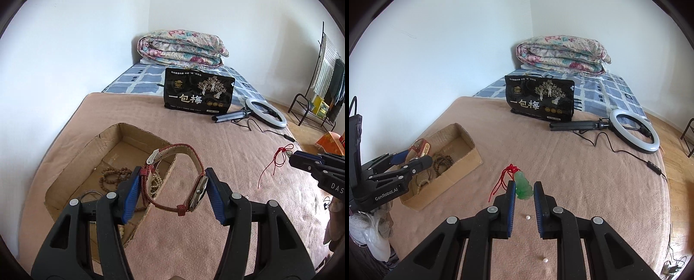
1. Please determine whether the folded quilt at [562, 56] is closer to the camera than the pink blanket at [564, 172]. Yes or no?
No.
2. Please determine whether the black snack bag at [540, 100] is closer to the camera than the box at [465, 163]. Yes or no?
No.
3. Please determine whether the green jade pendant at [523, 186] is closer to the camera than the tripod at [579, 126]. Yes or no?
Yes.
